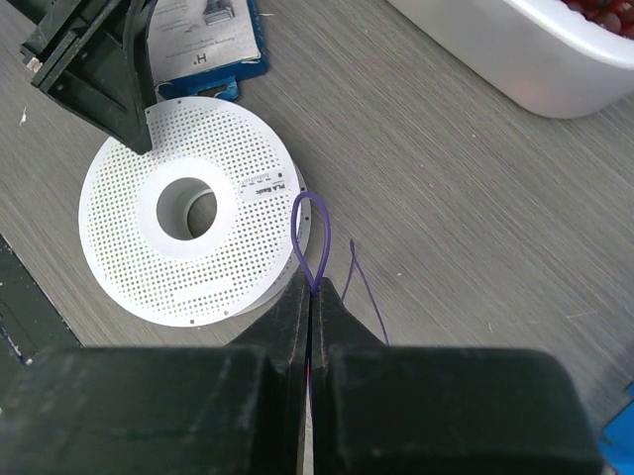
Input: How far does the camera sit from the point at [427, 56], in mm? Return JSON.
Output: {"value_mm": 387}
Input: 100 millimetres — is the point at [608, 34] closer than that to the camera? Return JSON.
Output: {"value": false}
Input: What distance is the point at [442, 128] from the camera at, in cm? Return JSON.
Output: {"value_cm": 37.8}
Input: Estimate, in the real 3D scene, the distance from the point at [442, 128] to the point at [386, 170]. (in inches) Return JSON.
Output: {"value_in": 2.7}
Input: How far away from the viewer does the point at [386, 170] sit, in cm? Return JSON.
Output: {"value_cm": 38.0}
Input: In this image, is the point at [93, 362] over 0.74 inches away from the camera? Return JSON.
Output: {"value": true}
